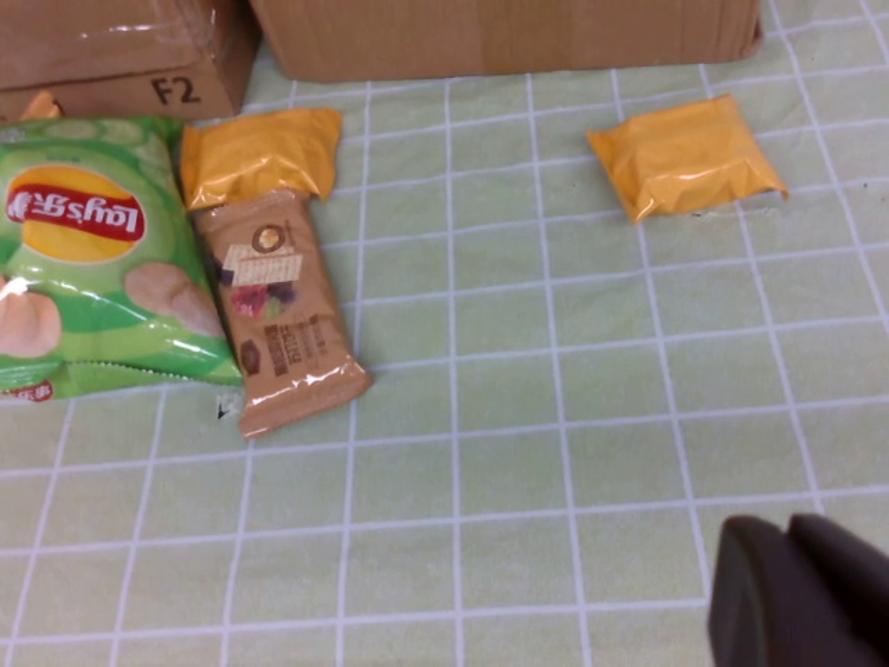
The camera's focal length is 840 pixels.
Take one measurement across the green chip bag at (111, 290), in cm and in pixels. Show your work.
True span ≈ 14.5 cm
Endpoints: (97, 120), (120, 387)
Span in pixels = sqrt((120 - 97)^2 + (387 - 120)^2) = 268 px
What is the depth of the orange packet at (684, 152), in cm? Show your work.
True span ≈ 5.4 cm
Endpoints: (674, 108), (698, 209)
Span in pixels = sqrt((698 - 674)^2 + (209 - 108)^2) = 104 px
Depth = focal length * true span / span in pixels = 840 * 5.4 / 104 = 43.6 cm
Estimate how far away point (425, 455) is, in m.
0.376
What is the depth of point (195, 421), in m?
0.404
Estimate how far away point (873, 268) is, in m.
0.392
